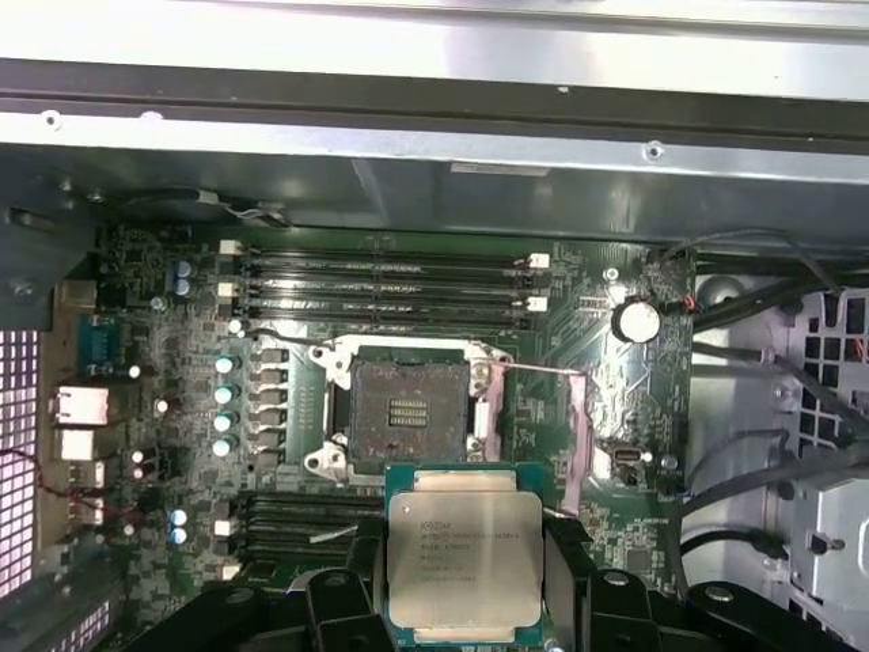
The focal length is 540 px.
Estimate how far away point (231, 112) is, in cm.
12.2
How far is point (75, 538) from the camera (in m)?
0.26
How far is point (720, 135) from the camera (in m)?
0.12
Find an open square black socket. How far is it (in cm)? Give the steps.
Position in the image: (409, 414)
Endpoints: (351, 410), (468, 415)
Size in pixels = sqrt((468 - 351)^2 + (415 - 410)^2) = 117 px
Actual size ≈ 5.9 cm
Distance from the camera = focal length * actual size / size in pixels = 540 * 5.9 / 117 = 27.2 cm
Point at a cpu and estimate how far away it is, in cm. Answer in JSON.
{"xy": [465, 563], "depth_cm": 15.0}
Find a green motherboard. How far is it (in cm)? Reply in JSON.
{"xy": [164, 409], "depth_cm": 26.4}
